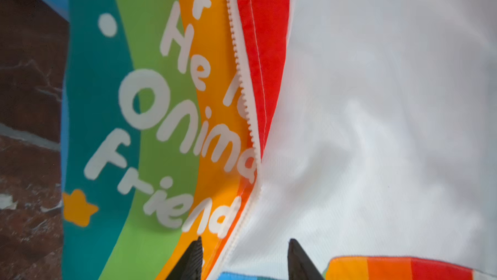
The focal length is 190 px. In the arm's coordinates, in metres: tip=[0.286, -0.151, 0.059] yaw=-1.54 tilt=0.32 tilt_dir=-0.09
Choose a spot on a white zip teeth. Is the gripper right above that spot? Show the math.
White zip teeth: pixel (246, 103)
Going straight down, the gripper lands at: (237, 209)
Offset right in the picture ~ 0.006 m
Offset up in the picture ~ 0.072 m
Picture right, in the arm's axes = (cos(yaw), sin(yaw)) = (cos(-1.54), sin(-1.54)) = (0.031, -1.000)
Picture up, in the arm's axes = (-sin(yaw), cos(yaw)) = (1.000, 0.031)
Move = offset right * picture right + offset up * picture up = 0.006 * (0.031, -1.000) + 0.072 * (1.000, 0.031) = (0.072, -0.004) m
Target = tip + move = (0.286, -0.151) + (0.072, -0.004) = (0.358, -0.155) m
Distance to move = sqrt(0.072**2 + (-0.004)**2) = 0.072 m
Lined up (within 0.02 m)? 0.072 >= 0.02, so no
